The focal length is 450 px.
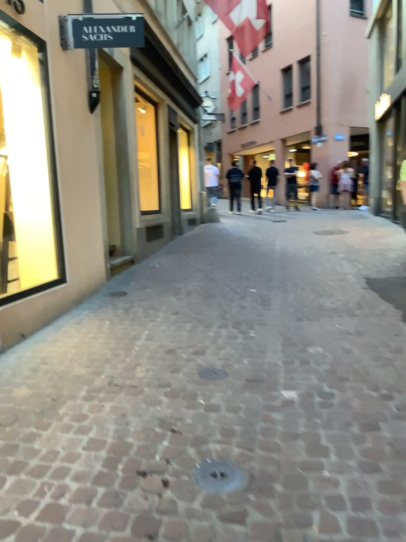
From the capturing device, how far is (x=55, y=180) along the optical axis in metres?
4.20

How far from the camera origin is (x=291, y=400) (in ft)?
8.21

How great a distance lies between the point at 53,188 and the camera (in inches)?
165

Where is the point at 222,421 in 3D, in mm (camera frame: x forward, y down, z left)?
(2303, 799, -102)

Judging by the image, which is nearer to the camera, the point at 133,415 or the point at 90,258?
the point at 133,415

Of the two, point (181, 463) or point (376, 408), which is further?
point (376, 408)

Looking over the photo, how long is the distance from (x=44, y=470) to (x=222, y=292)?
10.3ft

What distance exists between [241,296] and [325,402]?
7.53 ft

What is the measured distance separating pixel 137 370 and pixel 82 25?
11.2ft

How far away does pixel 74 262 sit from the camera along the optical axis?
4.50 metres

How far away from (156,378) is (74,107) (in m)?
3.03

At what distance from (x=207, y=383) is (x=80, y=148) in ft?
9.84

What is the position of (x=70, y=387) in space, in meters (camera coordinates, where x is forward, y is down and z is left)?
(2.70, 0.73, 0.79)

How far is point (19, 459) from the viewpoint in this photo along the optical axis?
6.56ft

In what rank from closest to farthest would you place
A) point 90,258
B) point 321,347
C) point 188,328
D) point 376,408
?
point 376,408 < point 321,347 < point 188,328 < point 90,258

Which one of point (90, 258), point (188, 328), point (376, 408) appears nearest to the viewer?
point (376, 408)

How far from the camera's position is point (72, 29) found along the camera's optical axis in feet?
14.1

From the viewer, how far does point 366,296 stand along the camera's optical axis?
14.6ft

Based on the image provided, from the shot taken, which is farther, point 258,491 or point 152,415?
point 152,415

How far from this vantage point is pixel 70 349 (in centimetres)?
335

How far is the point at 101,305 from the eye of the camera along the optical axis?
4.53 m

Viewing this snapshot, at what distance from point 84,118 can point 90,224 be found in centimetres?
111

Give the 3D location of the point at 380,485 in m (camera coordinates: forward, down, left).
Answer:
(1.76, 0.86, -0.70)
